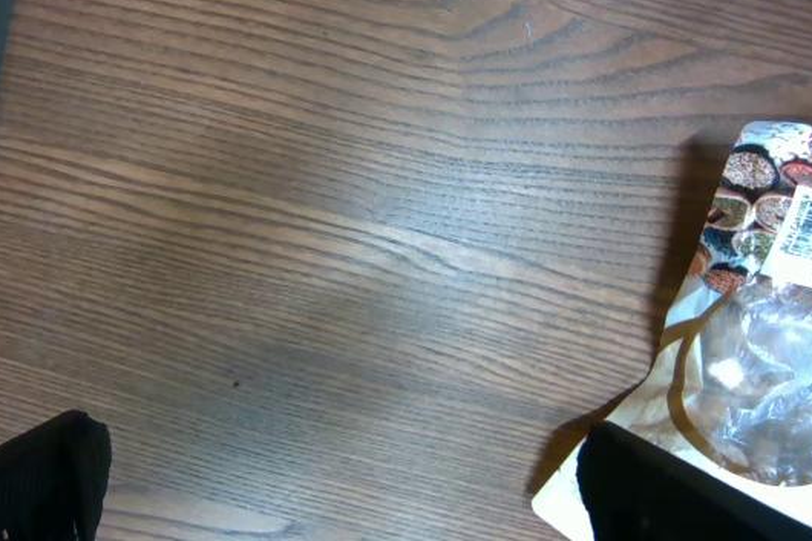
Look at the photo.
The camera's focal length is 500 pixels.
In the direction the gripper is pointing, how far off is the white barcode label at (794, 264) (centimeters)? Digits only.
11.4
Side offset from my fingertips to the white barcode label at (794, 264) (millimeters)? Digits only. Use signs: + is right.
189
